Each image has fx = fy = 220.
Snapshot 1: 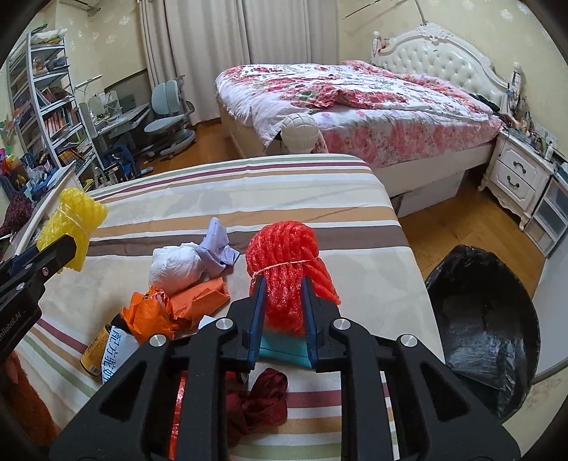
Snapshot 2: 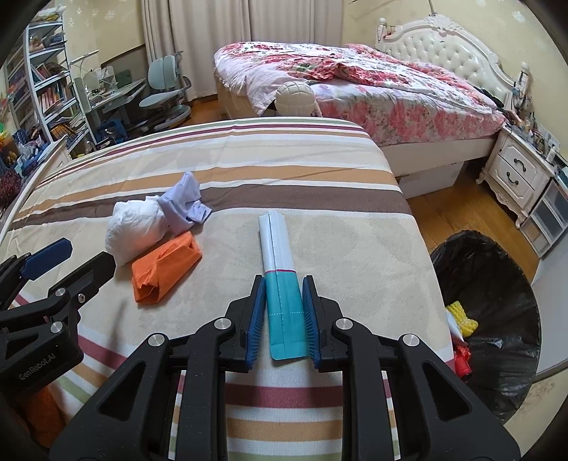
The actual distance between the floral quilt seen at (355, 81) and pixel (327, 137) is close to four hundred forty-four millimetres.
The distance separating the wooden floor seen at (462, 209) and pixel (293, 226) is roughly one thousand four hundred one millimetres.
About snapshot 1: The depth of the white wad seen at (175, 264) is one hundred fifty-five millimetres.
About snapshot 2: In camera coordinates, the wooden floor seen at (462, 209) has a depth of one thousand twenty-six millimetres.
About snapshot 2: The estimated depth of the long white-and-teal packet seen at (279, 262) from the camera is one hundred twenty-three millimetres.
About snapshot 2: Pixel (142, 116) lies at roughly one thousand nine hundred sixty-five millimetres from the camera.
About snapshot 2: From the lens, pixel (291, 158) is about two hundred thirteen millimetres away.
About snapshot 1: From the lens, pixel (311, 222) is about two hundred twenty-six millimetres away.
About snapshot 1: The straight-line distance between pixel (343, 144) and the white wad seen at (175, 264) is five hundred fifty-eight millimetres.
